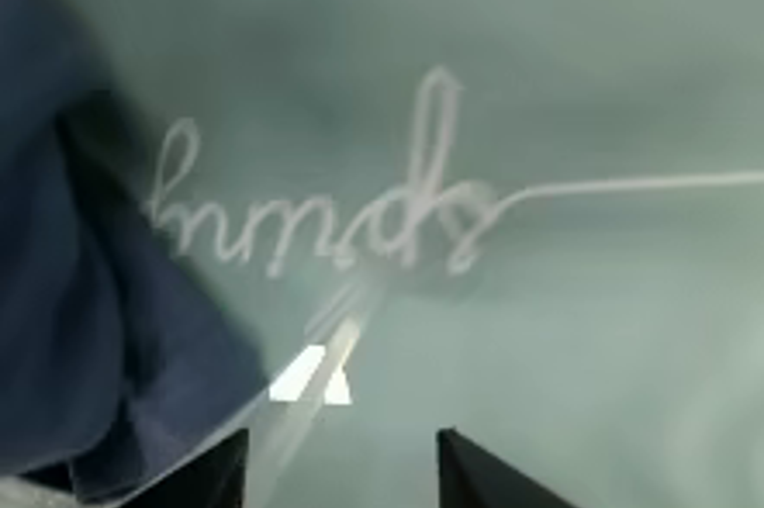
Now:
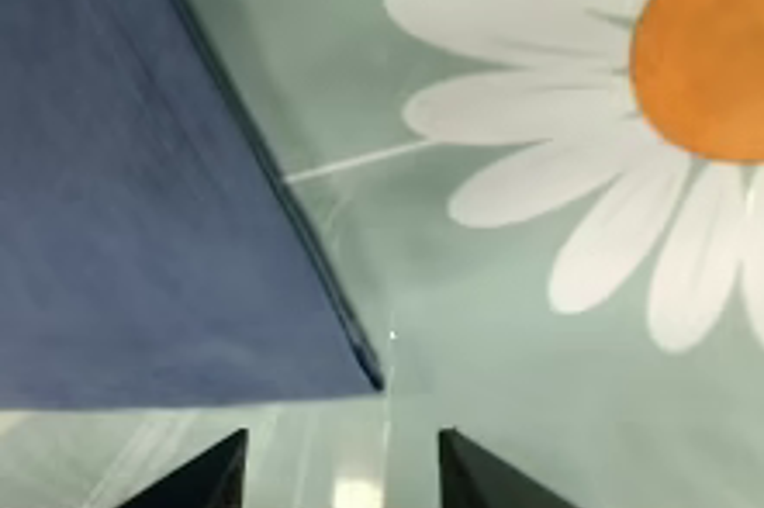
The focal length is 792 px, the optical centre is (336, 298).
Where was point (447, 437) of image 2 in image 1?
on the gripper
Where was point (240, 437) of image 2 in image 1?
on the gripper
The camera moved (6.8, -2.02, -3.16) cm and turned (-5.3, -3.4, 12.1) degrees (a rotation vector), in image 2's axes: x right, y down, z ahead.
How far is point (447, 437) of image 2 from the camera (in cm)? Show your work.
In image 1: it moves with the camera, so can't triangulate
Depth ~ 18.9 cm
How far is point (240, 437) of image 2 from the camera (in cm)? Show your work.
In image 1: it moves with the camera, so can't triangulate
Depth ~ 18.8 cm
